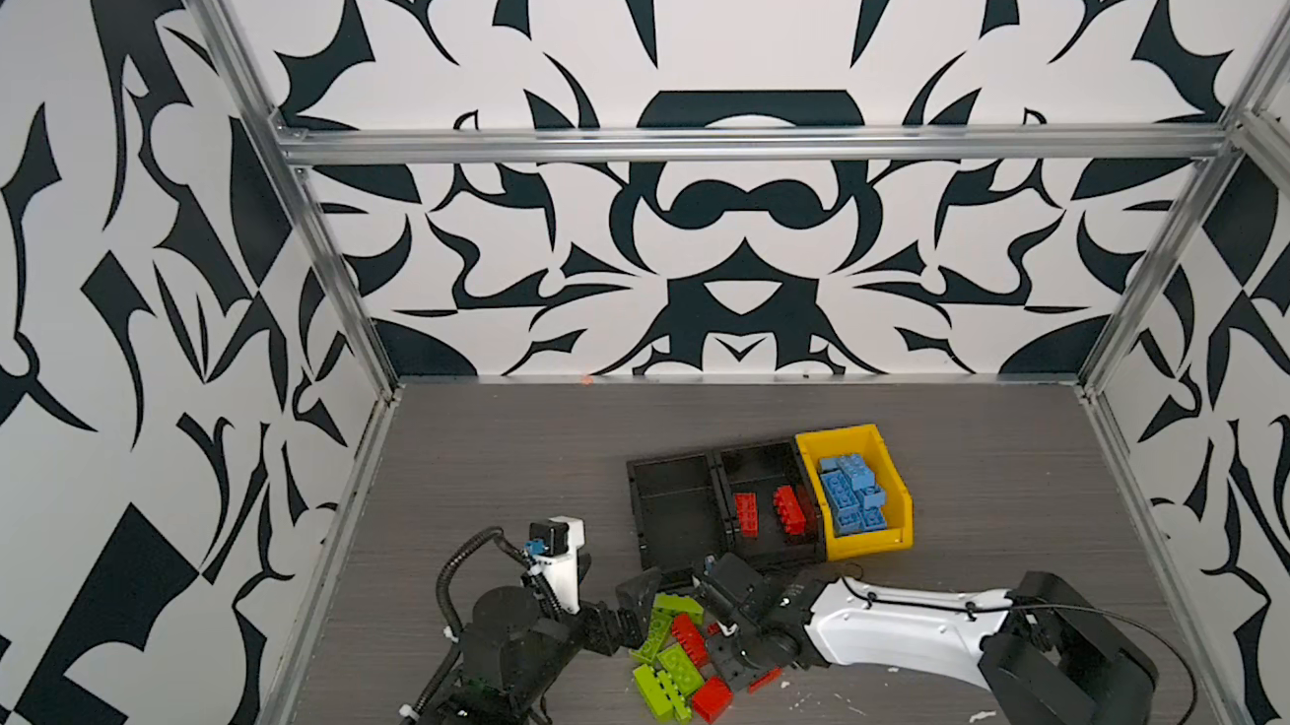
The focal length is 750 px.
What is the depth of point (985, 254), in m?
1.119
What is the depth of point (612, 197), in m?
1.033
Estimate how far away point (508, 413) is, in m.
1.259
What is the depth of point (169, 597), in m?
0.787
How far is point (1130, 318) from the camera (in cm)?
117.4
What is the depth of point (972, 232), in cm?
108.1
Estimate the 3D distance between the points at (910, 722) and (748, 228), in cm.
69.2
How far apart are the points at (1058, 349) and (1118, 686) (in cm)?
86.7
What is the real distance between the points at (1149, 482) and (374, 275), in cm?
123.5
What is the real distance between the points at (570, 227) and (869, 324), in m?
0.498
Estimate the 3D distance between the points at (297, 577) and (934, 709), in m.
0.850
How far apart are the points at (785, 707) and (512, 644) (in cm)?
39.7
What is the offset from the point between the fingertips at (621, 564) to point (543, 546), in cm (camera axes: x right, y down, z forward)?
-6.0, -3.5, -12.1
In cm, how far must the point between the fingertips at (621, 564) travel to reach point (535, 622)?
20.1
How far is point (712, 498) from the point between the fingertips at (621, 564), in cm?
20.9
